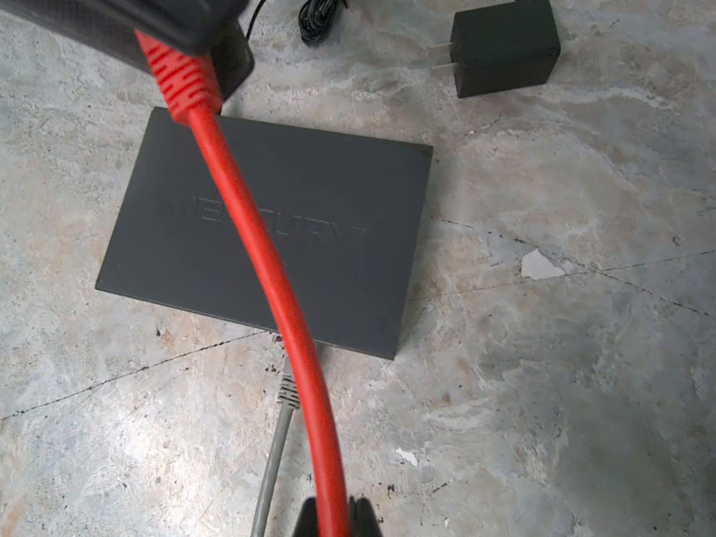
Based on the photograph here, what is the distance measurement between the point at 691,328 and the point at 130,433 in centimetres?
28.7

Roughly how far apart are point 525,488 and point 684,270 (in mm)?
128

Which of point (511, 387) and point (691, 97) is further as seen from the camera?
point (691, 97)

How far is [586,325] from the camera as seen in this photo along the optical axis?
0.686 feet

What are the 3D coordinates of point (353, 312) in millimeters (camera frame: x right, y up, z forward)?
(-3, -20, 193)

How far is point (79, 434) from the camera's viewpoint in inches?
8.33

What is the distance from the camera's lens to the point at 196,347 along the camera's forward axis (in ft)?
0.720

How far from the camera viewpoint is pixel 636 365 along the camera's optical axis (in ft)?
0.666

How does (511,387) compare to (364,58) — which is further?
(364,58)

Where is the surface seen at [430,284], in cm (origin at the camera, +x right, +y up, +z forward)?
(3.8, -0.8, 22.0)

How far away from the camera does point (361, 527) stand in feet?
0.251

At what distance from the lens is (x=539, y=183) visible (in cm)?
23.0

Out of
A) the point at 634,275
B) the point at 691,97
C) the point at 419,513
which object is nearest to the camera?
the point at 419,513

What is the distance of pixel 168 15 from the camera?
6.8cm

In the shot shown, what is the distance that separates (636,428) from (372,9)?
26.3 cm

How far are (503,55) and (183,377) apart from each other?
232 millimetres

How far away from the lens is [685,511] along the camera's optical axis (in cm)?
18.6

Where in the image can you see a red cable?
(271, 256)
